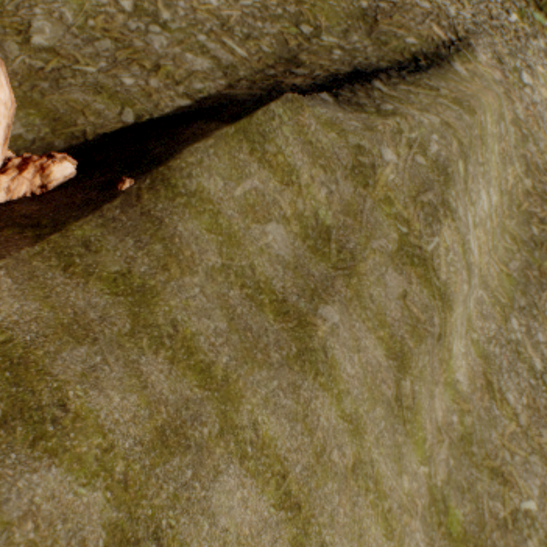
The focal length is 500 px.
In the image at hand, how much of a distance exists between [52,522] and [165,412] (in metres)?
3.04

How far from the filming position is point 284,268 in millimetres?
14691

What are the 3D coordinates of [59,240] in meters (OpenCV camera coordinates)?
(-5.23, -0.75, 11.95)

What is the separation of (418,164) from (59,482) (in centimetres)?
1684

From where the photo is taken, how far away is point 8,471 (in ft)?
26.4

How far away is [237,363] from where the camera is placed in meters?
11.9

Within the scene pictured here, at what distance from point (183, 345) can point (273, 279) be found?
12.7ft

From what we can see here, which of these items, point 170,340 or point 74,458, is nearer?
point 74,458

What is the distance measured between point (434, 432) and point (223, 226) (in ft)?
32.0

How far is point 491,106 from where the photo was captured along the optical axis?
28420 millimetres

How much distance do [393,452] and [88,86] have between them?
61.1 ft

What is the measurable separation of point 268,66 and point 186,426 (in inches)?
864

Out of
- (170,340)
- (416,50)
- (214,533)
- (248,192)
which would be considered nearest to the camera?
(214,533)

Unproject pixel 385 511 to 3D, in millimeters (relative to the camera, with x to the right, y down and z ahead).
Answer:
(3072, 6637, 13388)

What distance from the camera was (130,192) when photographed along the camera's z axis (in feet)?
44.2

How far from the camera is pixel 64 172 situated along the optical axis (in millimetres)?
14456

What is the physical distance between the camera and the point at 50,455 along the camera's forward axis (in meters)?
8.41

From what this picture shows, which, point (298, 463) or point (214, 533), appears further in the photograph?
point (298, 463)

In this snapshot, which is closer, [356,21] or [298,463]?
[298,463]

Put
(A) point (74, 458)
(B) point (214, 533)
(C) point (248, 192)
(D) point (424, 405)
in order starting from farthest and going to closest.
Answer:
(D) point (424, 405), (C) point (248, 192), (B) point (214, 533), (A) point (74, 458)

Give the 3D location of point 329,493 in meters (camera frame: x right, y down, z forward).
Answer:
(1.34, 5.39, 11.75)

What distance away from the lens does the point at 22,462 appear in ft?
26.9

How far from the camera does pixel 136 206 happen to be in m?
13.3
